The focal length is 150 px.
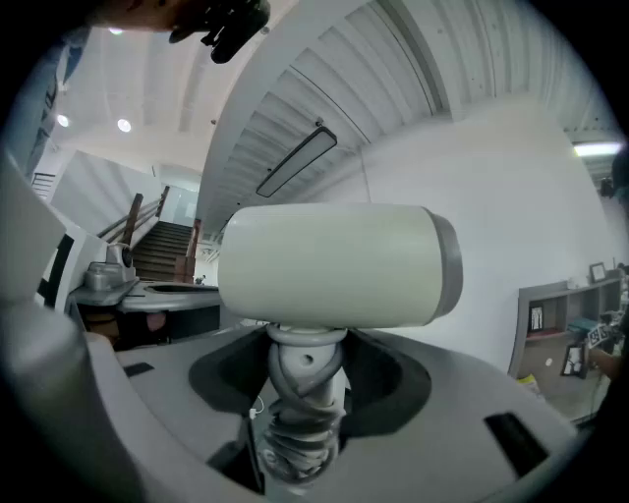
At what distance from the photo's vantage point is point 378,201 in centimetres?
126.0

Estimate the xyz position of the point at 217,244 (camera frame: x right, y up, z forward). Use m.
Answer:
(-3.193, 0.217, 4.419)

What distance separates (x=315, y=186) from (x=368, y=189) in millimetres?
842

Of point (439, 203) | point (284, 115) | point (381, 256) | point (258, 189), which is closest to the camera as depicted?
point (381, 256)

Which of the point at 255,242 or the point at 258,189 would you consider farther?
the point at 258,189

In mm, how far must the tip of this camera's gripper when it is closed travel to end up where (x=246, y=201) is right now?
2967

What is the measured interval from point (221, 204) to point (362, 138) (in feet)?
8.864

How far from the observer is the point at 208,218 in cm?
313.6

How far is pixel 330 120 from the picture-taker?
1.168m

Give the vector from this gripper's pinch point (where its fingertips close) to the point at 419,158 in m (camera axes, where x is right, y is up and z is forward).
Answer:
(0.918, 0.853, 0.901)

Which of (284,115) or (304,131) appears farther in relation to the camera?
(304,131)

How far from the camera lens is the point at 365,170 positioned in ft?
4.640

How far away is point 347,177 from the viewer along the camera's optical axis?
1582 millimetres

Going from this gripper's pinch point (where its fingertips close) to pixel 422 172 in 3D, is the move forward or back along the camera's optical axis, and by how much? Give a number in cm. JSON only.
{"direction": "forward", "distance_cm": 88.3}

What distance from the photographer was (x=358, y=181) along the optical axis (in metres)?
1.461

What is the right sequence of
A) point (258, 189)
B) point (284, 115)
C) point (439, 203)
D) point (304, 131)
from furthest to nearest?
point (258, 189) → point (304, 131) → point (284, 115) → point (439, 203)

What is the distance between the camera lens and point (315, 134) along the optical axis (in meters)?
0.999

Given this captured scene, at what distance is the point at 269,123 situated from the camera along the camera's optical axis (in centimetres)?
116.8

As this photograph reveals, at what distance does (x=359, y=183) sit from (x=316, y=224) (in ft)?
5.340

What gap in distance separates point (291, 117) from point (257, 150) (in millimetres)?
594

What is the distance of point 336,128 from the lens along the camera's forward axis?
1.254 m

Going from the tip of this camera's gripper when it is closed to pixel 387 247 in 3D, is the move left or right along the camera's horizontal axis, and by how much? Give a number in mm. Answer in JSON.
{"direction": "right", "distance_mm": 36}

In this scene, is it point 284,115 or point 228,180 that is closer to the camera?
point 284,115

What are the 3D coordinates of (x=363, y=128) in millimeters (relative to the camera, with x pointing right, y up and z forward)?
(505, 1265, 1234)

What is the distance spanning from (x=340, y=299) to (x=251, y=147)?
1.979 m

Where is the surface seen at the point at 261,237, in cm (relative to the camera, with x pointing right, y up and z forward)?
(-2.3, 0.6, 6.3)

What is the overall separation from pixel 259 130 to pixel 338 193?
1.097 metres
